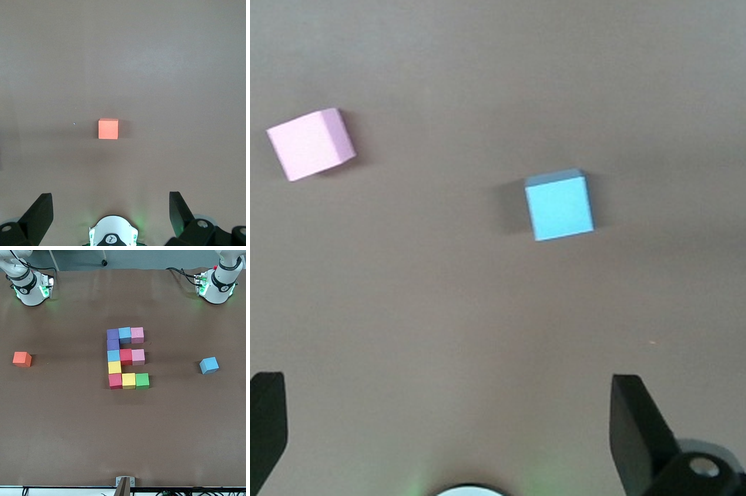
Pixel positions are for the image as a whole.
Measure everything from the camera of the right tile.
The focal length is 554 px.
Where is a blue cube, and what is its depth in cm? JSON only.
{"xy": [559, 206], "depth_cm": 58.4}
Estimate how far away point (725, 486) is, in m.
0.10
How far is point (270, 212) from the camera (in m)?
0.67
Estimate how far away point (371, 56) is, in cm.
62.1
